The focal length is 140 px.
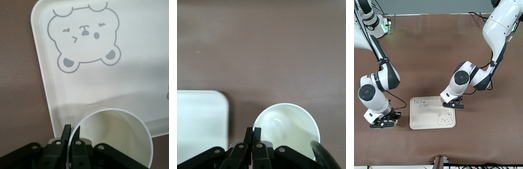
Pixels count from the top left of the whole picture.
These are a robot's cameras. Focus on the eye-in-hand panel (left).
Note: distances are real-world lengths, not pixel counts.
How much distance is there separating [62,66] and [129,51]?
0.102 m

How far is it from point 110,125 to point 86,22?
152mm

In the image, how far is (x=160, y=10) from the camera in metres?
0.206

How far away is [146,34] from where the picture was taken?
20.6cm

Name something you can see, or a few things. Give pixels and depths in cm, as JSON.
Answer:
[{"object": "cup", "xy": [114, 137], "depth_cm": 19.2}]

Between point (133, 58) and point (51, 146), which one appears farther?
point (133, 58)

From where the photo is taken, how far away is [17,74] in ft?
0.625

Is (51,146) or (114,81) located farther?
(114,81)

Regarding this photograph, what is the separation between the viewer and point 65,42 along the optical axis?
19.2 centimetres

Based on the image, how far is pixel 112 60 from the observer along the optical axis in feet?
0.664

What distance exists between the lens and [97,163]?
0.353ft

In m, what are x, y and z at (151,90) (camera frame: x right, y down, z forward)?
(0.104, 0.009, 0.213)

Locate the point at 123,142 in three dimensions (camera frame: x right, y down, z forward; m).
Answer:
(0.050, 0.075, 0.175)

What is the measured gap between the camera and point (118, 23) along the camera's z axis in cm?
20.0

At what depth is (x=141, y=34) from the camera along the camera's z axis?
0.205 metres

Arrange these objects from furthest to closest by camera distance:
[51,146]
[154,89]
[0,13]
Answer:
[154,89] > [0,13] > [51,146]

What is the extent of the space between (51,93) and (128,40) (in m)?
0.137

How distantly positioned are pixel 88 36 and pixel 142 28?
82 mm
